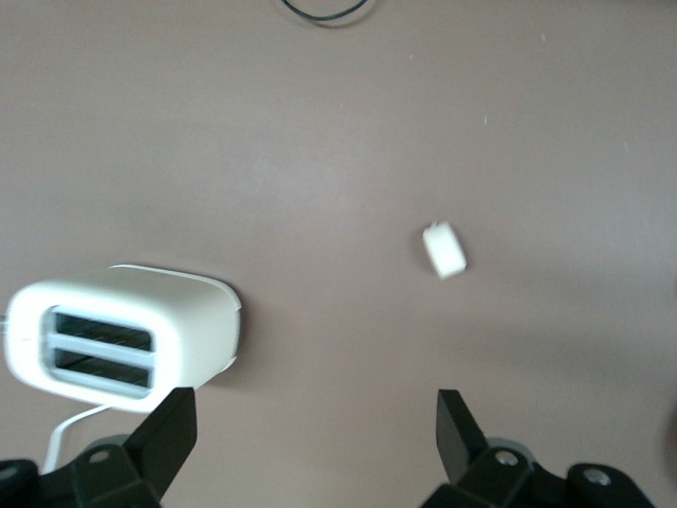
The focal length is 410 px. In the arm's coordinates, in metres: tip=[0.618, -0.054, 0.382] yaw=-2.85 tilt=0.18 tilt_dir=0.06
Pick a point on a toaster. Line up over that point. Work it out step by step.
Toaster: at (122, 337)
Spot straight below the gripper: (386, 291)
Offset right in the picture ≈ -0.292 m
Offset up in the picture ≈ -0.038 m
Picture right, in the arm's axes = (cos(yaw), sin(yaw)) = (cos(-2.85), sin(-2.85)) = (-0.958, -0.287)
Picture up, in the arm's axes = (-sin(yaw), cos(yaw)) = (0.287, -0.958)
Move = offset right · picture right + offset up · picture up = -0.292 · (-0.958, -0.287) + (-0.038) · (0.287, -0.958) = (0.269, 0.120) m
Target = tip + move = (0.618, -0.054) + (0.269, 0.120) = (0.887, 0.066) m
Length of the move = √(0.269² + 0.120²) = 0.295 m
Lined up already (within 0.02 m)? 0.295 ≥ 0.02, so no
